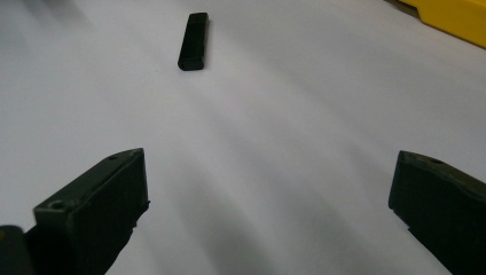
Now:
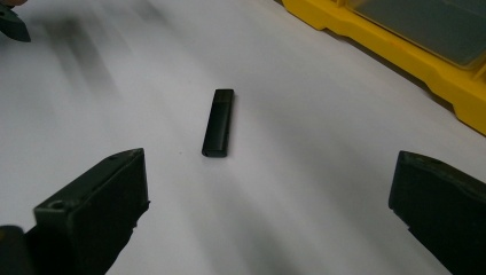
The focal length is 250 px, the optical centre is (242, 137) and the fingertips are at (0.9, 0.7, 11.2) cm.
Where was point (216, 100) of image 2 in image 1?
[190, 21]
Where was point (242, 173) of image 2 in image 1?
[220, 80]
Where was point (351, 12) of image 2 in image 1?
out of view
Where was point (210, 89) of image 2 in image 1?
[184, 17]
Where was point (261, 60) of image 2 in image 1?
out of view
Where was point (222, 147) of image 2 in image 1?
[199, 55]
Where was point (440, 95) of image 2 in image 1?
[404, 1]
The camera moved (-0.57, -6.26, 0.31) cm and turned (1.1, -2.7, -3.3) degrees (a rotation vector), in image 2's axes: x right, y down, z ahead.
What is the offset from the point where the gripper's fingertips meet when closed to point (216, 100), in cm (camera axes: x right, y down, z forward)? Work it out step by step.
In image 1: (190, 21)
Lens distortion: small
Without the rotation = (190, 21) rotated by (-1.1, 2.7, 3.3) degrees = (209, 25)
Parallax in y = 25 - 100 = -75 px
Pixels from centre = 25 - 137 = -112 px
Depth = (focal length * move down - pixels from centre * move ahead) / parallax = (250 * (-6.26) - (-112) * 0.31) / (-75) = (-1565 - (-34.72)) / (-75) = -1530.28 / (-75) = 20.4 cm
Right of the camera = (x - centre x) * depth / focal length = (216 - 242) * 20.4 / 250 = -2.1 cm
Down from the camera = (y - centre y) * depth / focal length = (100 - 137) * 20.4 / 250 = -3.0 cm
From the fingertips = (right, down, depth) - fingertips = (-2.1, -3.0, 20.4) - (0.9, 0.7, 11.2) = (-3.0, -3.7, 9.2) cm
Between the fingers? no
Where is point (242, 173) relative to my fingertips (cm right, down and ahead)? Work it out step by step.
In image 1: (220, 80)
Lens distortion: small
Without the rotation = (220, 80) rotated by (-1.1, 2.7, 3.3) degrees = (235, 84)
Parallax in y = 84 - 173 = -89 px
Pixels from centre = 84 - 137 = -53 px
Depth = (focal length * move down - pixels from centre * move ahead) / parallax = (250 * (-6.26) - (-53) * 0.31) / (-89) = (-1565 - (-16.43)) / (-89) = -1548.57 / (-89) = 17.4 cm
Right of the camera = (x - centre x) * depth / focal length = (242 - 242) * 17.4 / 250 = 0.0 cm
Down from the camera = (y - centre y) * depth / focal length = (173 - 137) * 17.4 / 250 = 2.5 cm
From the fingertips = (right, down, depth) - fingertips = (0.0, 2.5, 17.4) - (0.9, 0.7, 11.2) = (-0.9, 1.8, 6.2) cm
Between the fingers? no
